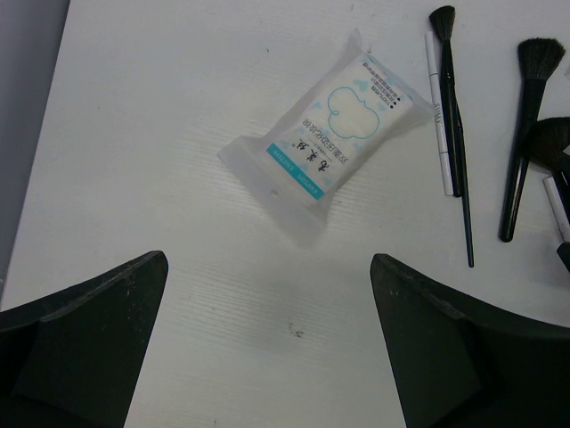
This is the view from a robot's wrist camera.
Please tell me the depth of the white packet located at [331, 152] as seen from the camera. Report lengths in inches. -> Approx. 11.2 in
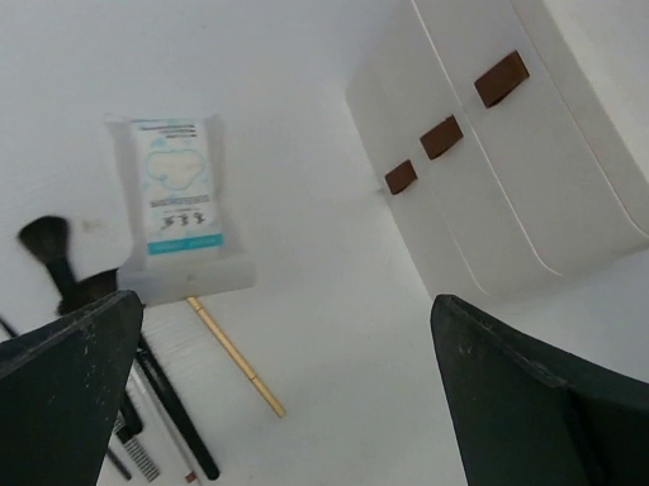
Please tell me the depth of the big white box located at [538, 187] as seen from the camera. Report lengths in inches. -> Approx. 14.6 in
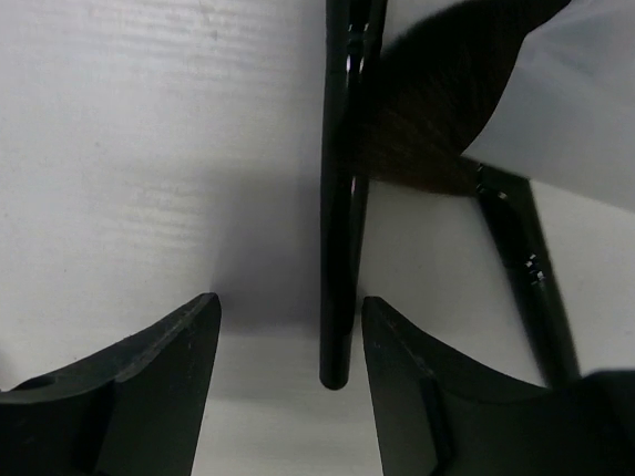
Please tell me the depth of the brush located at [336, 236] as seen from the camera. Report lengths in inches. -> Approx. 5.2 in
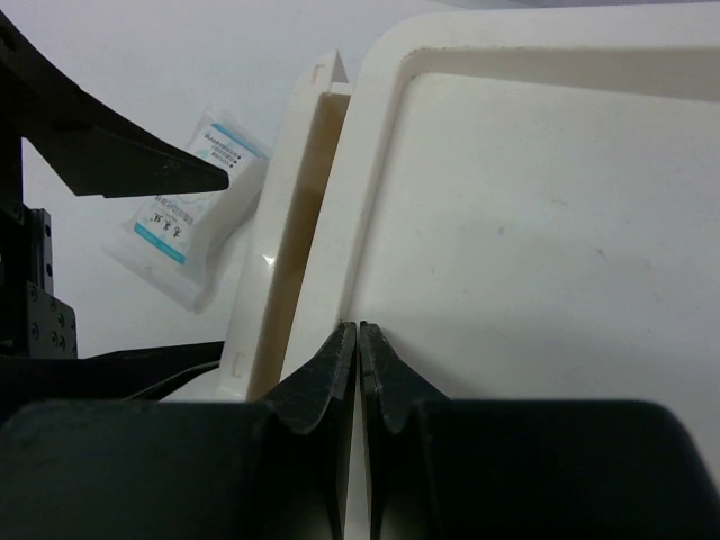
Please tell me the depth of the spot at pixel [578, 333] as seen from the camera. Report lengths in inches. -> Approx. 5.4 in
